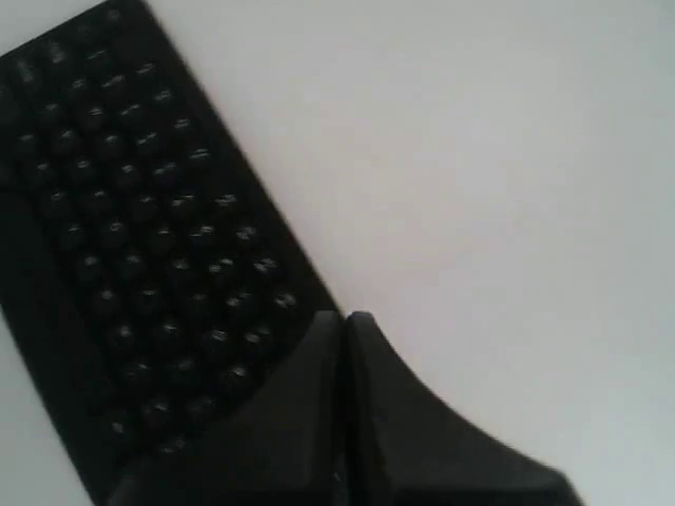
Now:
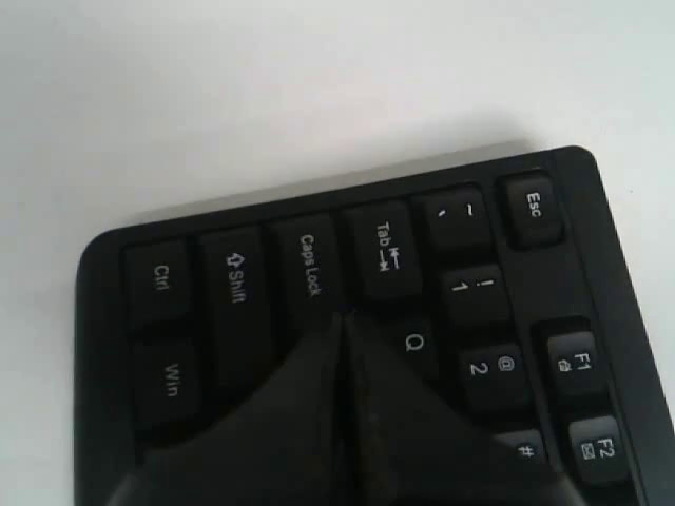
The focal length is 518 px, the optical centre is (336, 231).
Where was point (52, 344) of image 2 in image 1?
out of view
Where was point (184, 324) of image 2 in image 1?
out of view
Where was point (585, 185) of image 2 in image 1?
out of view
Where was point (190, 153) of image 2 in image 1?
out of view
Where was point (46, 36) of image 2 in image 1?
out of view
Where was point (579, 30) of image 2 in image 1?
out of view
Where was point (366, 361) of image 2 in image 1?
on the gripper
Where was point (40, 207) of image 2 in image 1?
out of view
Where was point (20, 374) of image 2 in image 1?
out of view
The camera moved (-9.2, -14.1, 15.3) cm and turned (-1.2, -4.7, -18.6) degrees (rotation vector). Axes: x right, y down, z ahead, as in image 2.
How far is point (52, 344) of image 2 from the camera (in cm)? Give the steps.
Same point in image 1: out of view, so can't triangulate
Depth ≈ 14.1 cm
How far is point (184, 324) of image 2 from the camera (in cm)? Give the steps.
Same point in image 1: out of view, so can't triangulate
Depth ≈ 12.6 cm
